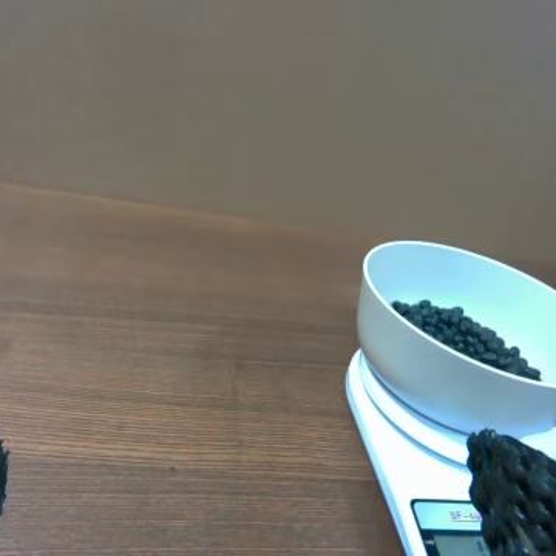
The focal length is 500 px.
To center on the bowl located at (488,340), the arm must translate right.
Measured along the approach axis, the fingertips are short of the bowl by 0.25 m.
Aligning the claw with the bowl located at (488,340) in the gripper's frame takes 0.18 m right and 0.13 m down.
